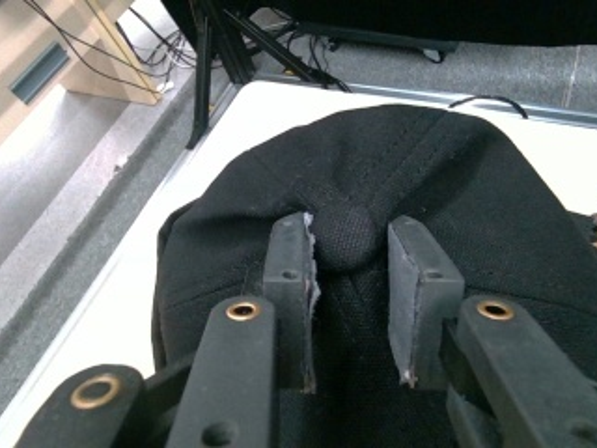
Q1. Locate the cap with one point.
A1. x=394, y=157

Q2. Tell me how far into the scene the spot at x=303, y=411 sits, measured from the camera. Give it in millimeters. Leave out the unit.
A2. 96

